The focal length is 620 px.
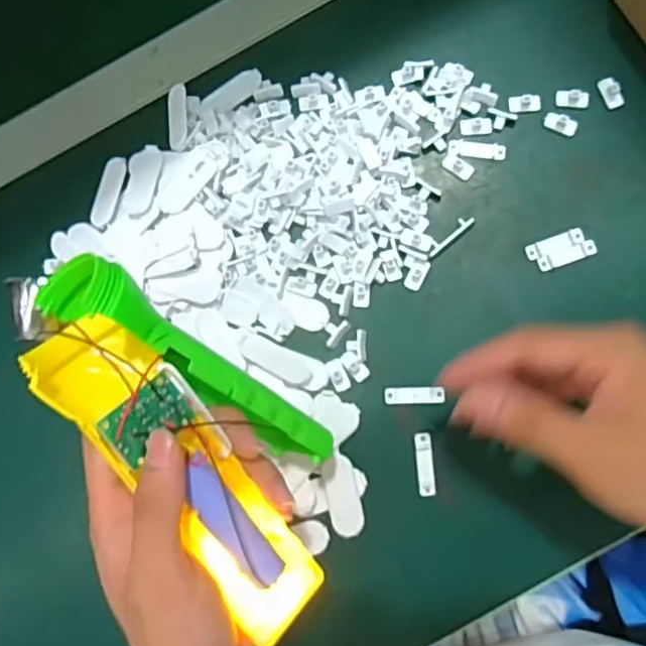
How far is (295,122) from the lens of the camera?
40.8 centimetres

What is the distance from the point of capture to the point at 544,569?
1.216 ft

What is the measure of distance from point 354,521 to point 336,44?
31.4 cm

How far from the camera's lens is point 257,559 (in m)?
0.273

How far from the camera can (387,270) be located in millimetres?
396

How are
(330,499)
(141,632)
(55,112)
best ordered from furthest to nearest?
1. (55,112)
2. (330,499)
3. (141,632)

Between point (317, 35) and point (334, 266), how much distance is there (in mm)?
163

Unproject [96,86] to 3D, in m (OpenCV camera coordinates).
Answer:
(-0.166, -0.174, 0.449)

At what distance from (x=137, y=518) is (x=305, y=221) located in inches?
8.64

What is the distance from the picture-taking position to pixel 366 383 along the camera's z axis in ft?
1.297

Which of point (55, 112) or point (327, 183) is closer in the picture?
point (327, 183)

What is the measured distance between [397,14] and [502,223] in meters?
0.163

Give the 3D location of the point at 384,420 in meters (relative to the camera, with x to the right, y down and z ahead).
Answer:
(0.039, 0.061, 0.393)

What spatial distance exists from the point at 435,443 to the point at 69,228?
282mm

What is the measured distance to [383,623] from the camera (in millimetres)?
385

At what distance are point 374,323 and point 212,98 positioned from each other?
190 mm

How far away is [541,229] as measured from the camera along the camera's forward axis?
1.276 ft

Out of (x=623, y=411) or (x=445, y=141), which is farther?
(x=445, y=141)

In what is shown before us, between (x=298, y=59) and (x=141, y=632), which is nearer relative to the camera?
(x=141, y=632)

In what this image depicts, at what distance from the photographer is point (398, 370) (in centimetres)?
39.5

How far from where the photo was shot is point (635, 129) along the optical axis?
384mm

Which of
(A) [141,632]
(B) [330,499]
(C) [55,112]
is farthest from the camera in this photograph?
(C) [55,112]

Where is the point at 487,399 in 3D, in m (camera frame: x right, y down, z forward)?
(0.076, 0.035, 0.284)
